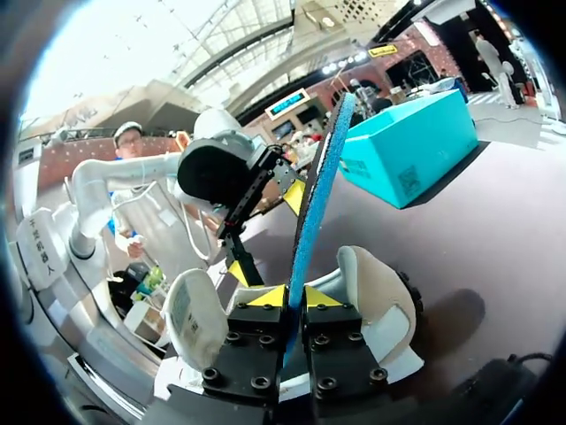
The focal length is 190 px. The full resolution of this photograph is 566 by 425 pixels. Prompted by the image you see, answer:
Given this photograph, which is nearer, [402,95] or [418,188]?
[418,188]

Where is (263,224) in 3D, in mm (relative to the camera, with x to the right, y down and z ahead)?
(-131, 27, 768)

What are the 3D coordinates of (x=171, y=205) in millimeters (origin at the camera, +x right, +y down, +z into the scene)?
(-695, -67, 875)

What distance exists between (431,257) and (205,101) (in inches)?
278.10

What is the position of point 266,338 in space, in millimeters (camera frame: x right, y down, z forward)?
(-12, 49, 63)

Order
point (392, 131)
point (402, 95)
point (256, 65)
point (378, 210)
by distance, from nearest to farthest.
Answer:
point (392, 131) < point (378, 210) < point (402, 95) < point (256, 65)

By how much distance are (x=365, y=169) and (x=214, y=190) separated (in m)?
0.292

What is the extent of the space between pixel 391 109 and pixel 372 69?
657.1cm

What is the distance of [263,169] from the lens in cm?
20.3

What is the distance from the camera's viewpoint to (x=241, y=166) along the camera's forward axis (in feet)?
0.676

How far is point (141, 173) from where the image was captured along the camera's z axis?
0.442 m

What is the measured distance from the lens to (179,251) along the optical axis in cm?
84.8

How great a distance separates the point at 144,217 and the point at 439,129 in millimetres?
1201

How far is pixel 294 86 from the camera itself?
230.81 inches

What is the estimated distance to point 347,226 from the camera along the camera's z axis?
37.1 cm

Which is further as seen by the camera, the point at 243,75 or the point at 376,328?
the point at 243,75

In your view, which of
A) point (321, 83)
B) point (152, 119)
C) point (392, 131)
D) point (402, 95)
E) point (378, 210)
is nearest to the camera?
point (392, 131)

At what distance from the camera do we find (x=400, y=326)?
82mm

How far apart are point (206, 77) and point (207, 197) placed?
6449mm

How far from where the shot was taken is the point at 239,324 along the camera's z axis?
0.069 m

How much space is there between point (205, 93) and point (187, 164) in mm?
6730

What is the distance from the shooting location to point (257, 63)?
4.656 m

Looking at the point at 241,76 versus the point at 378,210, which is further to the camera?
the point at 241,76
